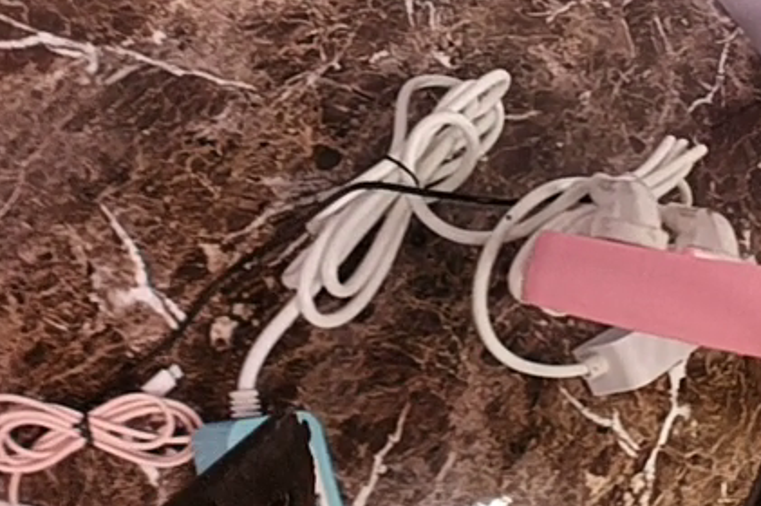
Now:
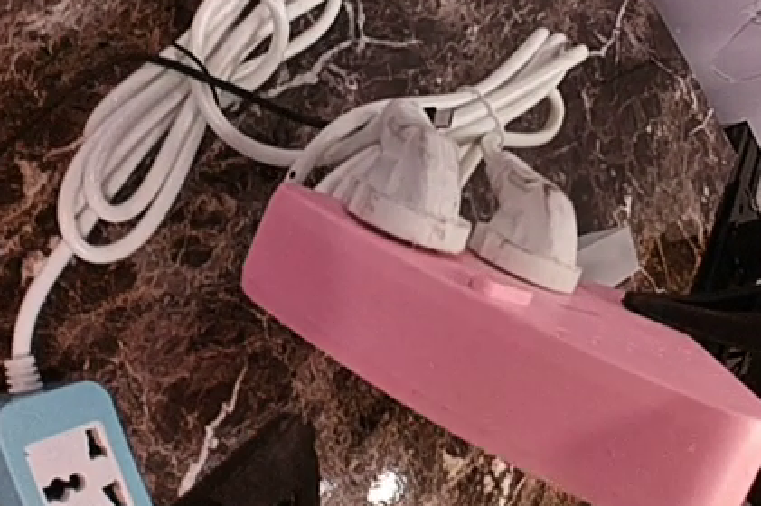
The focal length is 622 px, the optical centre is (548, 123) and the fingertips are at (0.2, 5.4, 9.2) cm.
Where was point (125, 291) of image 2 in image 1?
[301, 345]
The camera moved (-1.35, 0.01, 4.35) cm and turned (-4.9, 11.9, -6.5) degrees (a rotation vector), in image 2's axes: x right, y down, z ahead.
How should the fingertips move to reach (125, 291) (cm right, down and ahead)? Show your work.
Same point in image 1: (301, 345)
Lens distortion: too large to triangulate
Depth ≈ 20.2 cm
Right of the camera ≈ -16.9 cm
Down from the camera ≈ 6.7 cm
From the fingertips = (right, down, depth) - fingertips = (-16.9, 6.7, 20.2) - (0.2, 5.4, 9.2) = (-17.1, 1.3, 11.0) cm
Between the fingers? no
